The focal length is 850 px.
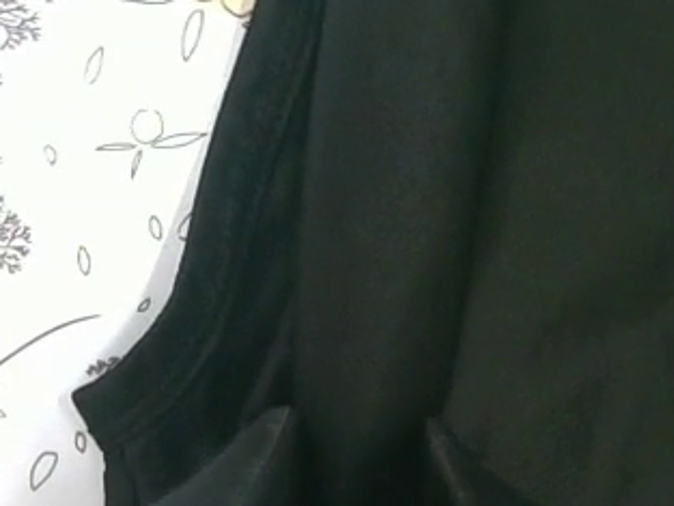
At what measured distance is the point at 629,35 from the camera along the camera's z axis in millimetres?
172

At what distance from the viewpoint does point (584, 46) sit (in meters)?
0.17

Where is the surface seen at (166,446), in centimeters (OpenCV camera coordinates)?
(-3.5, 4.0, 17.2)

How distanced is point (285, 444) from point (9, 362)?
0.07m

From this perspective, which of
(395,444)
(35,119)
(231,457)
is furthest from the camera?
(35,119)

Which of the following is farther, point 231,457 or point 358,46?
point 358,46

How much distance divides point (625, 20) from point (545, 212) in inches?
1.63

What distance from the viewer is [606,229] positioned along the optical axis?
0.567 ft

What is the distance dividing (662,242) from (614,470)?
0.05 metres

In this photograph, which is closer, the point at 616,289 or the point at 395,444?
the point at 395,444

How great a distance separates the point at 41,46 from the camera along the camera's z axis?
0.17 metres

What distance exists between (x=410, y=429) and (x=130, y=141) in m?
0.08

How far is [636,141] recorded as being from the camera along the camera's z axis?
0.17 m

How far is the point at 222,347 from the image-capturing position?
17.1cm

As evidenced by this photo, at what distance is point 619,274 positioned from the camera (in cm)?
17.4

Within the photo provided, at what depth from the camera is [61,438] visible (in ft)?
0.56

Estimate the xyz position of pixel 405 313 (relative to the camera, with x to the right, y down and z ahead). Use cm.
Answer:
(1.2, 1.1, 14.6)

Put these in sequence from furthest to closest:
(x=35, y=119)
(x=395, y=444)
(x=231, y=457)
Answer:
(x=35, y=119) > (x=395, y=444) > (x=231, y=457)

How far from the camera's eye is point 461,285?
156 mm

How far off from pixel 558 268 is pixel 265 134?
0.214ft

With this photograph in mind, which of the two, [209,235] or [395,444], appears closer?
[395,444]

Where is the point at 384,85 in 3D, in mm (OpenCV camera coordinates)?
(8, -28, 146)
